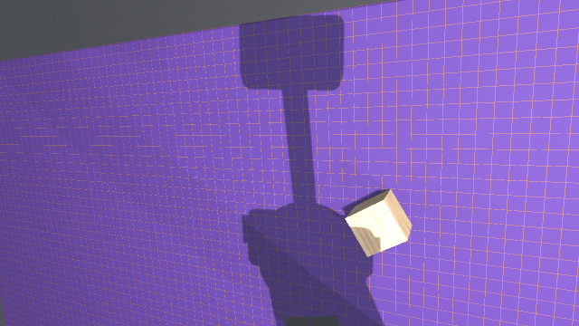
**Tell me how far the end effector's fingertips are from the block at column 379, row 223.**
Roughly 159 mm.

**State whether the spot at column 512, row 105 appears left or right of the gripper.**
Right.

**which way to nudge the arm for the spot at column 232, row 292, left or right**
Left.

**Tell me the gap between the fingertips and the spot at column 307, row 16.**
Roughly 283 mm.

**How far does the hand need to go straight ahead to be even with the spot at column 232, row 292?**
Roughly 245 mm.

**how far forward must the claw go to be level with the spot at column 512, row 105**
Roughly 146 mm.

